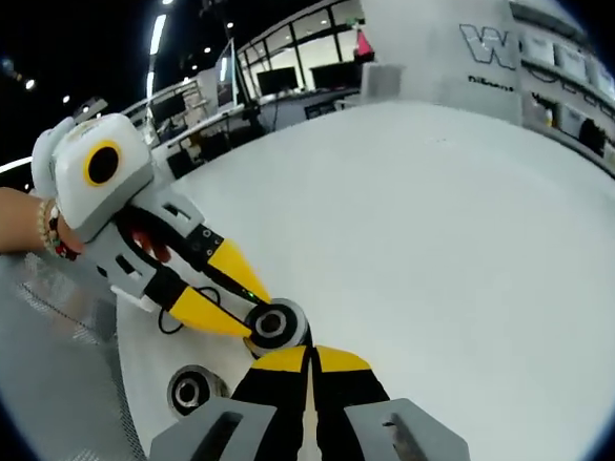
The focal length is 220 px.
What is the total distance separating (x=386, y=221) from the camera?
20.7 centimetres

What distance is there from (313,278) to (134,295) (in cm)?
13.0

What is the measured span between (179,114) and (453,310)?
4.11 m

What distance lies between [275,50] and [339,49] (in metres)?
1.56

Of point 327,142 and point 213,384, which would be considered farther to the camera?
point 327,142

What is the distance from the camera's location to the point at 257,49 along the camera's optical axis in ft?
11.37

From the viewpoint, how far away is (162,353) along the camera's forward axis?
13.4 cm

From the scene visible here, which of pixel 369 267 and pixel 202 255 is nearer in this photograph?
pixel 202 255

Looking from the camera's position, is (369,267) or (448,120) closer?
(369,267)

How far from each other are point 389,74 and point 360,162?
1.53 metres

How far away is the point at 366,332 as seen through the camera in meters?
0.13

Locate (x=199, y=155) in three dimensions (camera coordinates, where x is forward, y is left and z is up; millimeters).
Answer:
(3510, 1949, 1354)

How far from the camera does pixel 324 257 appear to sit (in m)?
0.19

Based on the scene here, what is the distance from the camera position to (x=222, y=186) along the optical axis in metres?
0.38

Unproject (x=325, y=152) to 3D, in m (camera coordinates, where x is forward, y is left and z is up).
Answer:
(0.397, -0.033, 0.146)

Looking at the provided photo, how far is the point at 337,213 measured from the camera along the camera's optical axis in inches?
9.14

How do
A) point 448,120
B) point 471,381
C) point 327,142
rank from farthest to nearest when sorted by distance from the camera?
point 448,120 > point 327,142 > point 471,381

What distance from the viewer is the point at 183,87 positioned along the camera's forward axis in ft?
12.47

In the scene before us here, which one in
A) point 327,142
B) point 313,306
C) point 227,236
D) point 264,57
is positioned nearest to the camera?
point 313,306

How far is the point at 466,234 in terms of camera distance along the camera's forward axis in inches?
6.59

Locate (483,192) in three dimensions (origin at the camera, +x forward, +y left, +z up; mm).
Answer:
(210, -217, 49)

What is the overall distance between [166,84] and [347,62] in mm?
4086

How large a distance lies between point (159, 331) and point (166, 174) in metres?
4.03
